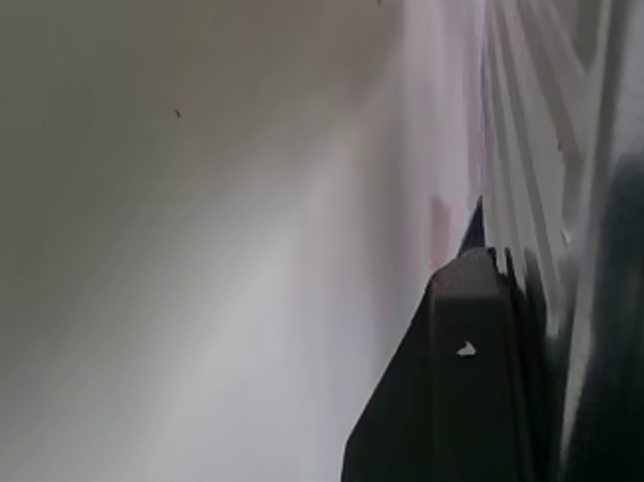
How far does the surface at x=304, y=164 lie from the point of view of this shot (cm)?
19.2 centimetres, roughly.
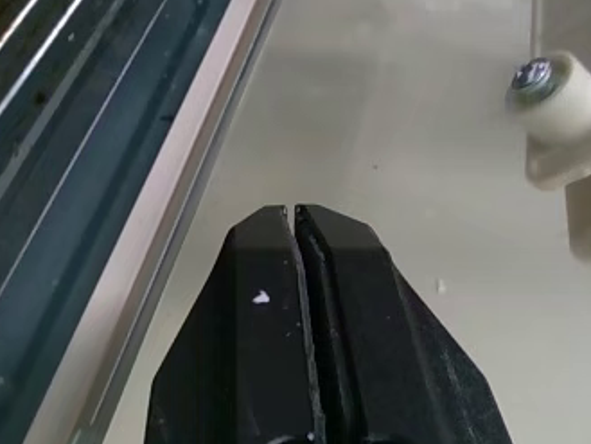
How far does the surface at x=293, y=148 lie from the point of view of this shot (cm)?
27.6 centimetres, roughly.
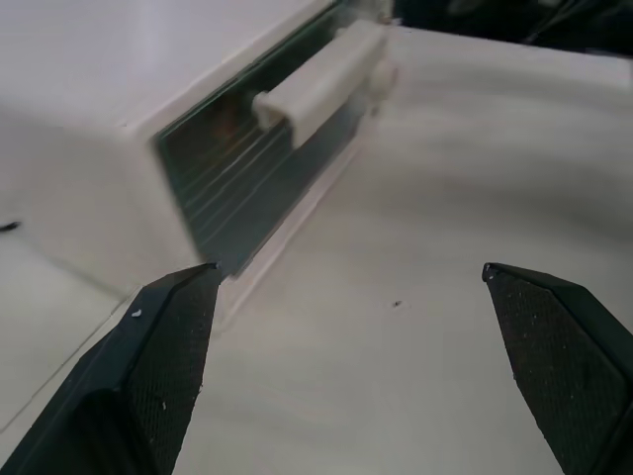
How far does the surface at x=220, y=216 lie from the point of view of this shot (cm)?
25.1 centimetres, roughly.
